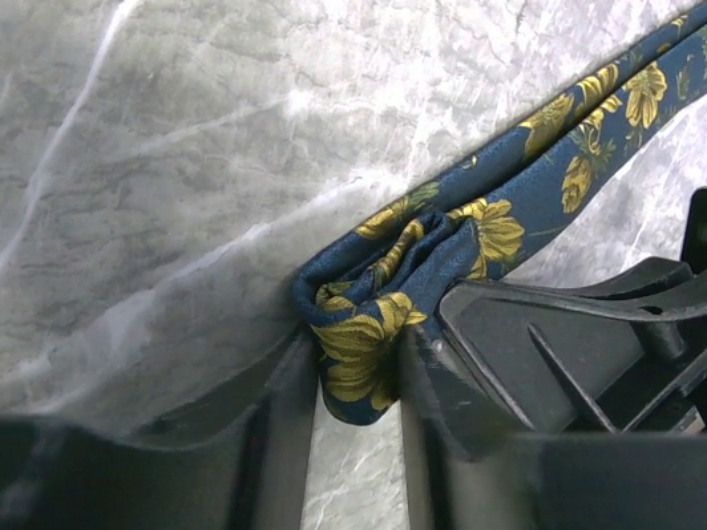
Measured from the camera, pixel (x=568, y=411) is 0.178 m away.
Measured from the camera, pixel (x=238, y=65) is 0.118 m away.
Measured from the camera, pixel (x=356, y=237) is 0.154 m away.
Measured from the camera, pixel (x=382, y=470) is 0.199 m away.
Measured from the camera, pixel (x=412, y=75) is 0.154 m away.
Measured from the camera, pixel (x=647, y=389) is 0.175 m away.
